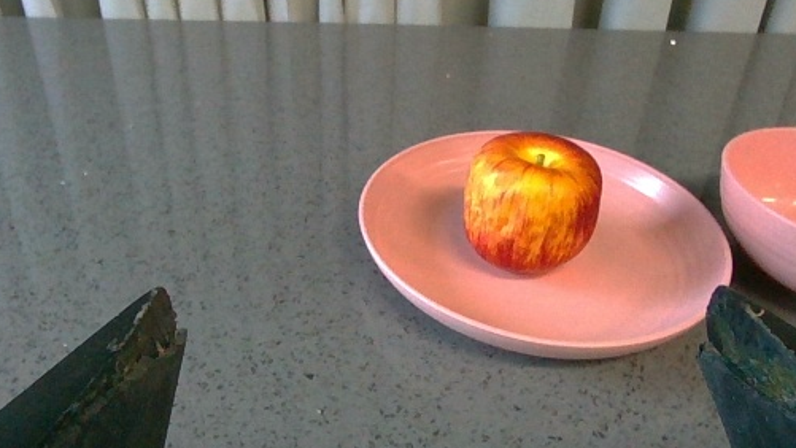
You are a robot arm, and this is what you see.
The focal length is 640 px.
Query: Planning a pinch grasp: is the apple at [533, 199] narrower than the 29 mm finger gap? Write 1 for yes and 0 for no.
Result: 0
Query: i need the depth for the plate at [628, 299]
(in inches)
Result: 12.6 in from the camera.
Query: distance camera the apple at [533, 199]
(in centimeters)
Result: The apple at [533, 199] sits about 29.9 cm away.
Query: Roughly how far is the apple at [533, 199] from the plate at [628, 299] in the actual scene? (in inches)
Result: Somewhere around 3.0 in.
